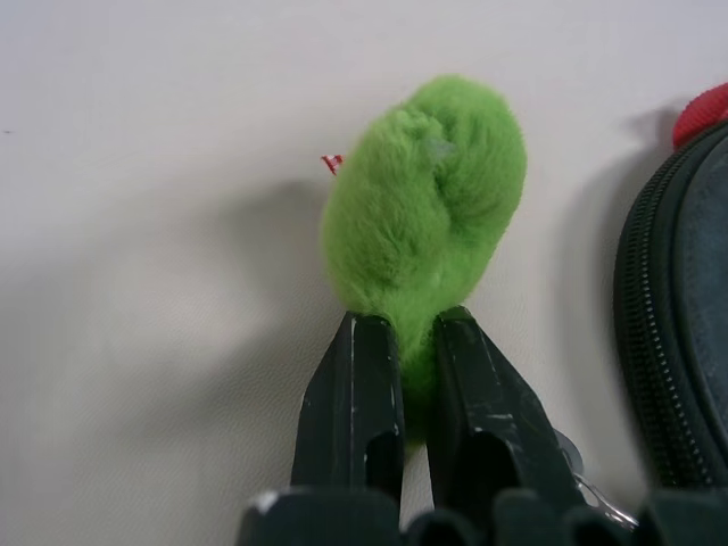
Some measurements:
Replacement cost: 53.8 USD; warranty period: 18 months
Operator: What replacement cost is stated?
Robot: The stated replacement cost is 53.8 USD.
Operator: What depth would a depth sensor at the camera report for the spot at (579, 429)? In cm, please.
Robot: Approximately 10.1cm.
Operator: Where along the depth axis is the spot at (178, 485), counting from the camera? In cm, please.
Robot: About 9.1cm.
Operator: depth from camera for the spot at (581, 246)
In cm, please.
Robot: Roughly 12.5cm from the viewpoint.
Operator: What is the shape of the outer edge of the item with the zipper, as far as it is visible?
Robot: Curved and rounded
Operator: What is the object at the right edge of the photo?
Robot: A dark zippered case or pouch
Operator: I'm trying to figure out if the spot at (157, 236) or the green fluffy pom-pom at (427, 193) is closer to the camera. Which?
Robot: The green fluffy pom-pom at (427, 193), it seems.
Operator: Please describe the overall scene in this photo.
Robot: A black two-fingered gripper holds a fuzzy, bright green plush object above a pale surface. A dark item with a zipper and a bit of red fabric lies to the right, and soft shadows fall across the surface.
